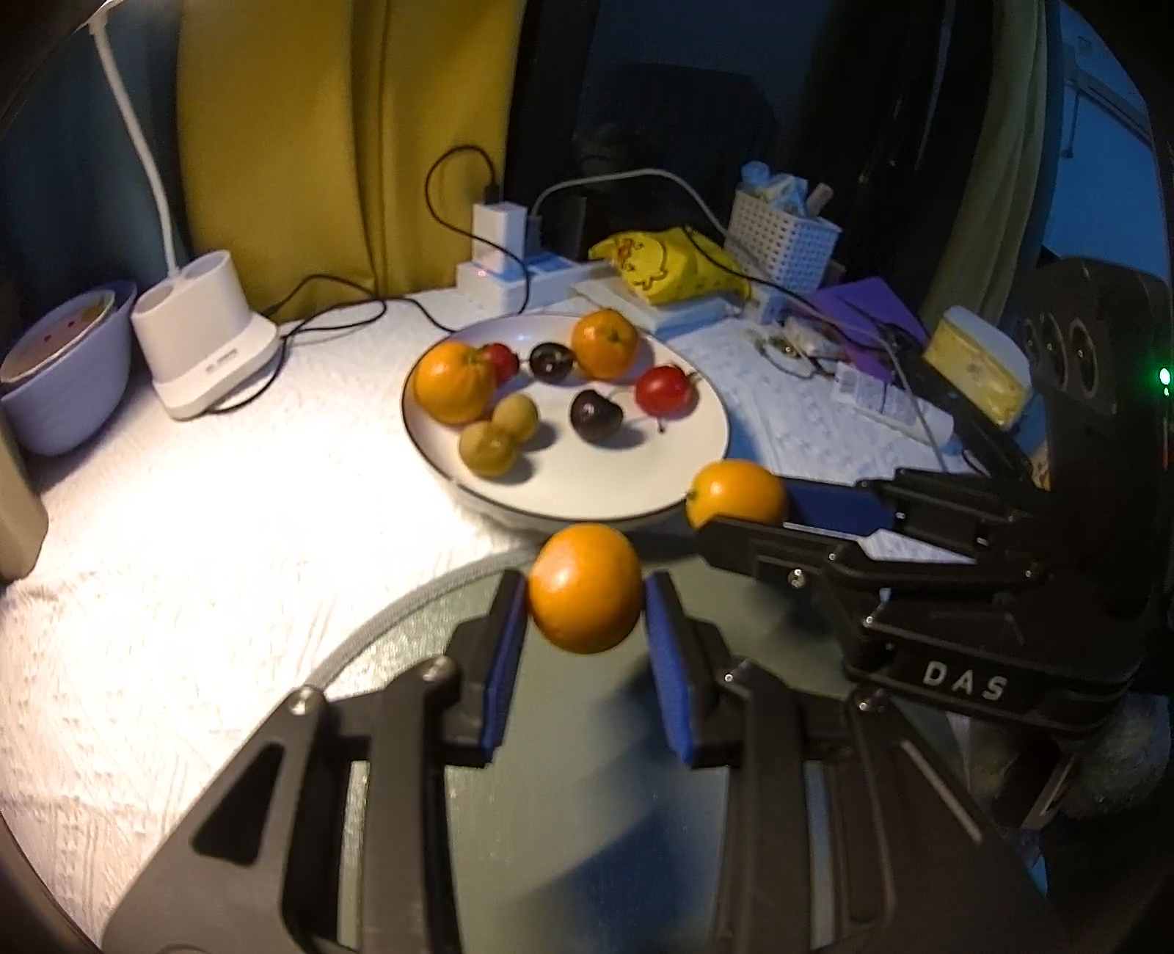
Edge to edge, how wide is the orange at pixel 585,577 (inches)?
About 1.2 in
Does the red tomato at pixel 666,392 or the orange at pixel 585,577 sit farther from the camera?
The red tomato
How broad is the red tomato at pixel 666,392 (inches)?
About 1.4 in
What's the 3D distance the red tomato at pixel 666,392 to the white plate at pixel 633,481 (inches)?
About 2.5 in
